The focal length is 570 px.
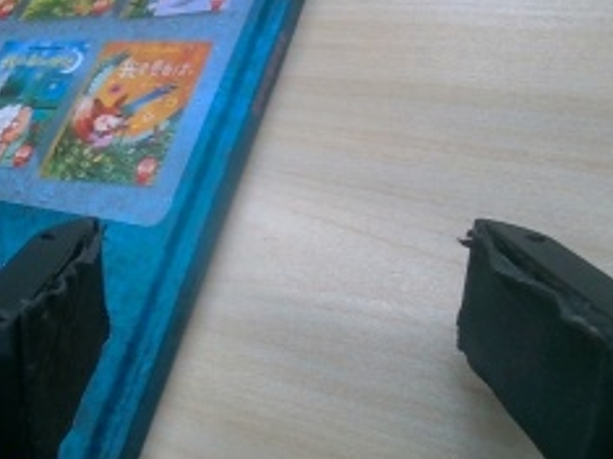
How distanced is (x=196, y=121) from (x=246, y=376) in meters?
0.08

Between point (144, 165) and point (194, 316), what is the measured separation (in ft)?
0.17

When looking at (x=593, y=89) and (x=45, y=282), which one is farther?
(x=593, y=89)

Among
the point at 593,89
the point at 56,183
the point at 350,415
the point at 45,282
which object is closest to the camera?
the point at 45,282

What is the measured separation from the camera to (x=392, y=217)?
0.466 feet

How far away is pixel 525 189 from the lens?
0.453ft

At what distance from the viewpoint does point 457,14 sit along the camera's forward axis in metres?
0.17

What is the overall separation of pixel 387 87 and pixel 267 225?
0.168 ft

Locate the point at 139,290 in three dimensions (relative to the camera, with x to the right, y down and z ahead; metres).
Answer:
(-0.044, 0.016, 0.146)

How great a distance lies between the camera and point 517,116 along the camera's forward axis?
0.480 ft

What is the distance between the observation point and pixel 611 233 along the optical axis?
0.13 m

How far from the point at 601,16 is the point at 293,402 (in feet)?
0.41

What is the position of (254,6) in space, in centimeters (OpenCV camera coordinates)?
(-1.7, -7.3, 18.3)

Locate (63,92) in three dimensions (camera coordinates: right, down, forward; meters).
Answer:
(-0.085, -0.048, 0.187)

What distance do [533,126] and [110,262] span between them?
0.373 ft

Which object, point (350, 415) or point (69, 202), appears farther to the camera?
point (69, 202)

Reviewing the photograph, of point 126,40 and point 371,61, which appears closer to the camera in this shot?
point 371,61

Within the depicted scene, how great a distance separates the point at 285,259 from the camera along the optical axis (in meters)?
0.14

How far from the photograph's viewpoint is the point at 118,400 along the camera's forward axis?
0.436ft

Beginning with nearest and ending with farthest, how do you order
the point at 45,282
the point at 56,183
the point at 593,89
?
the point at 45,282 < the point at 593,89 < the point at 56,183

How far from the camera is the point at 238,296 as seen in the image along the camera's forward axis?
14.2 centimetres

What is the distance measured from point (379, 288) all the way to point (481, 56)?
0.230 feet

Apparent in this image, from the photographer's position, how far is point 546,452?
0.256ft
